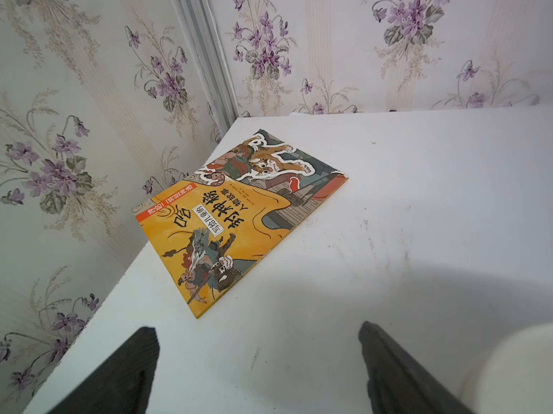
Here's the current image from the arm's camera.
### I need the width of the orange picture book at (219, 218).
It measures about 22.8 cm.

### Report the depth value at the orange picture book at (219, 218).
The depth is 29.5 cm.

